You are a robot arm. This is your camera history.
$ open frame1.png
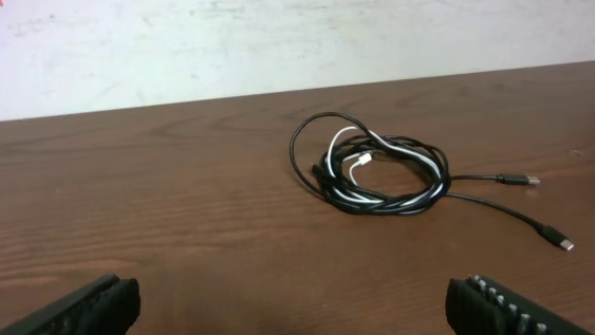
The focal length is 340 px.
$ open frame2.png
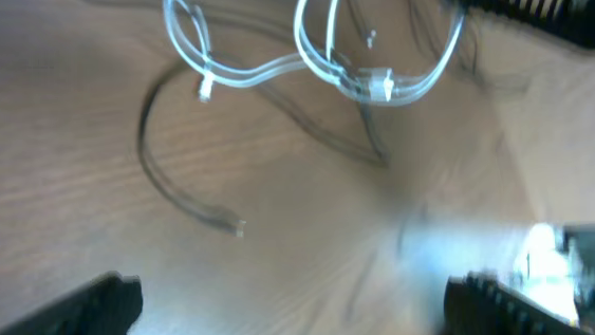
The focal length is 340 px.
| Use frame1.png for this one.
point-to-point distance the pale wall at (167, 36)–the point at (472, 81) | 58 centimeters |
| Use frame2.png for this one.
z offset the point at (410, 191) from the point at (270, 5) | 11 centimeters |
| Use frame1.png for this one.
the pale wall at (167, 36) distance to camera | 53 centimeters |
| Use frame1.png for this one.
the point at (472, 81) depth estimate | 69 centimeters |
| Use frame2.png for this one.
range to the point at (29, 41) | 28 centimeters |
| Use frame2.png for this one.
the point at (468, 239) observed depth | 67 centimeters |
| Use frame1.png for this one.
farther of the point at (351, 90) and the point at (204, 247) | the point at (351, 90) |
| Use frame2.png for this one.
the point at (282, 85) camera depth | 45 centimeters |
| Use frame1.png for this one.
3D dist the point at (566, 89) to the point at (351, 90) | 42 centimeters |
